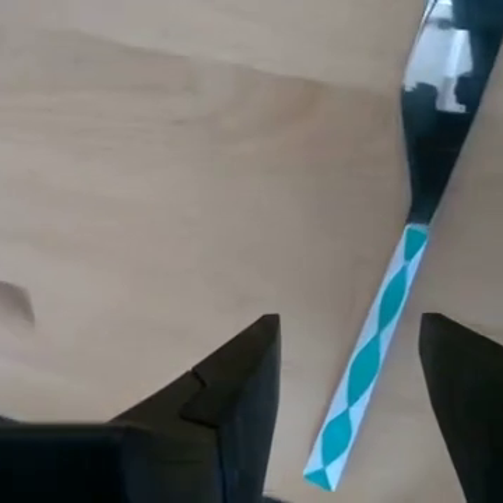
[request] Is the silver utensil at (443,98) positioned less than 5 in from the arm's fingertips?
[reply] Yep
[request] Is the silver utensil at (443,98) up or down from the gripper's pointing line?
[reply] Up
